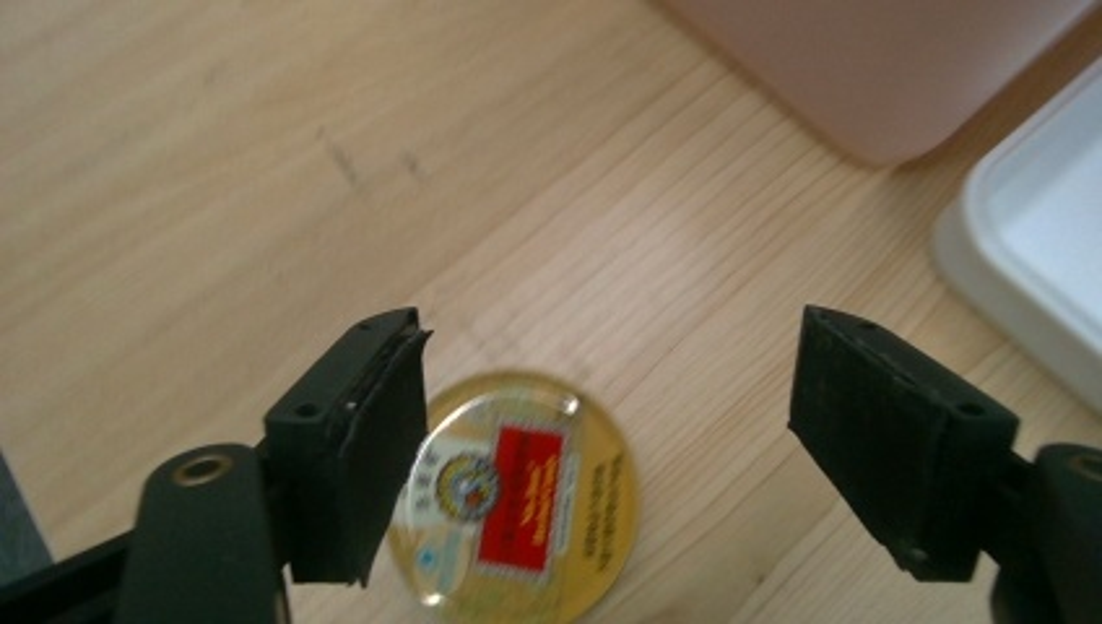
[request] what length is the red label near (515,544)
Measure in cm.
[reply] Around 3.5 cm long.
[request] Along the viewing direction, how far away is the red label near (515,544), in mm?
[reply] About 147 mm from the camera.
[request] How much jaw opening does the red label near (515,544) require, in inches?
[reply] I'd estimate 0.6 in.
